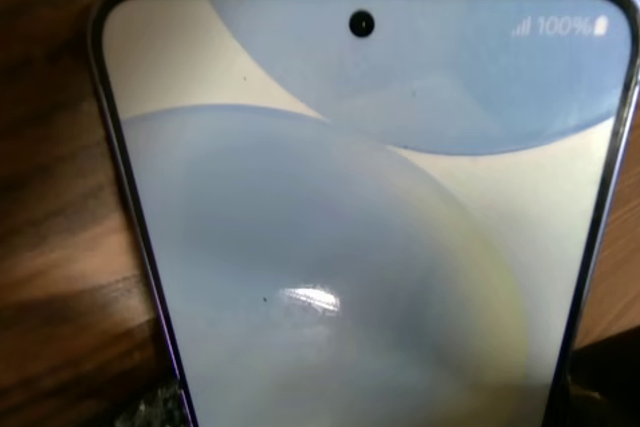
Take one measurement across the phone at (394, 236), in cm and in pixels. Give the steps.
Physical size ≈ 7.5 cm
Edge pixels: (140, 237), (599, 236)
Size in pixels = √((599 − 140)² + (237 − 236)²) = 459 px
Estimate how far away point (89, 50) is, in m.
0.06
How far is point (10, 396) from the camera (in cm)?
7.6
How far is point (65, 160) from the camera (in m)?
0.07
